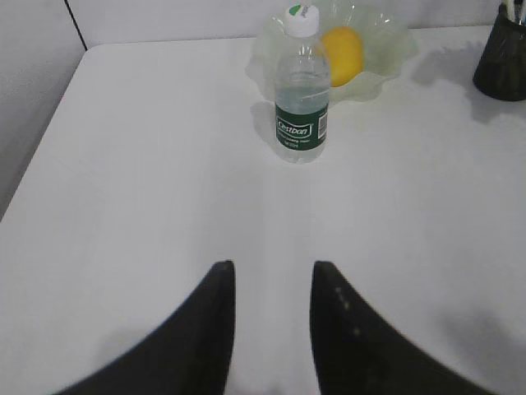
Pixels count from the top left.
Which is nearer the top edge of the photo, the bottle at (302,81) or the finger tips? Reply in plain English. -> The bottle at (302,81) is closer to the top edge than the finger tips.
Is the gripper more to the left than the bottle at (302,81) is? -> Yes.
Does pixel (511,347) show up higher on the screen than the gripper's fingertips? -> No.
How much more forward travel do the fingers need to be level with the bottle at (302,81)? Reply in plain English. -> The forward distance from the fingertips along the approach axis to the bottle at (302,81) is 30.5 cm.
